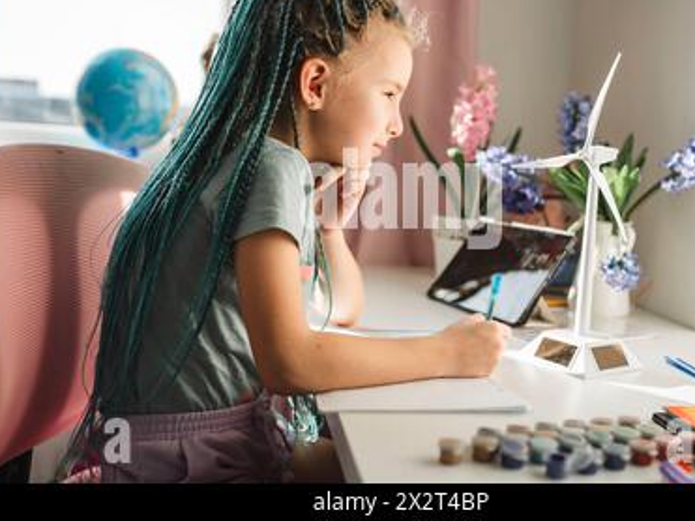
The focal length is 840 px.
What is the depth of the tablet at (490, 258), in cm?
136.4
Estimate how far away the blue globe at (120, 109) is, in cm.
167.4
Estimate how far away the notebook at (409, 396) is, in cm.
86.1
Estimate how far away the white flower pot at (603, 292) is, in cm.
142.6
